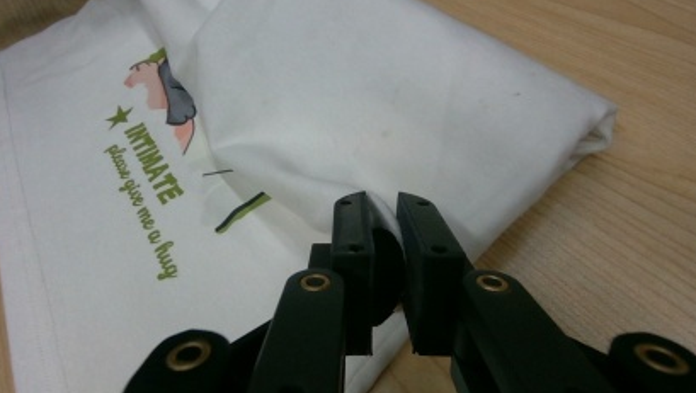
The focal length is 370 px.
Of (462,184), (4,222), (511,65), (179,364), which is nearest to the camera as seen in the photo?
(179,364)

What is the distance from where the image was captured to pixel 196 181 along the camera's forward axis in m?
0.174

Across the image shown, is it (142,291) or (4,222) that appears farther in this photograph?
(4,222)

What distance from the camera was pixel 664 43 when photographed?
0.153 meters

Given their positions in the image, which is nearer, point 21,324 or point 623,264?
point 623,264

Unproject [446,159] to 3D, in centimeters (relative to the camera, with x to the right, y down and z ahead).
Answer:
(3.2, -1.2, 11.9)

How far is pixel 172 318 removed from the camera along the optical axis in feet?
0.464

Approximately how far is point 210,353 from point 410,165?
8.4 cm

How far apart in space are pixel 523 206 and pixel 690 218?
2.34 inches

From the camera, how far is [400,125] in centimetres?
13.1

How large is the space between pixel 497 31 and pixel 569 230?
10.5 centimetres

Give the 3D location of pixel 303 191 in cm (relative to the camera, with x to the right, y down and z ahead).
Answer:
(-1.6, -0.2, 13.1)

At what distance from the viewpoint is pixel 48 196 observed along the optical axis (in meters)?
0.194

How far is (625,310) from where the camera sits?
0.111 m

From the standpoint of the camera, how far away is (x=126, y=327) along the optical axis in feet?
0.475

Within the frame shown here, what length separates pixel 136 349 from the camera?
0.139m

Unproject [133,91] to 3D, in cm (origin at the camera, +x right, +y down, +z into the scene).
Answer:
(-12.9, -6.3, 22.0)

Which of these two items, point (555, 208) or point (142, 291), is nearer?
point (555, 208)

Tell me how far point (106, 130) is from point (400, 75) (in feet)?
0.561

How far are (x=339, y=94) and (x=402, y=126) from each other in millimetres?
35

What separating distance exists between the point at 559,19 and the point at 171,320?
214mm

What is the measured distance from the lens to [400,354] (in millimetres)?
105

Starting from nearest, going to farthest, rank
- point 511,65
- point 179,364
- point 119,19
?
1. point 179,364
2. point 511,65
3. point 119,19
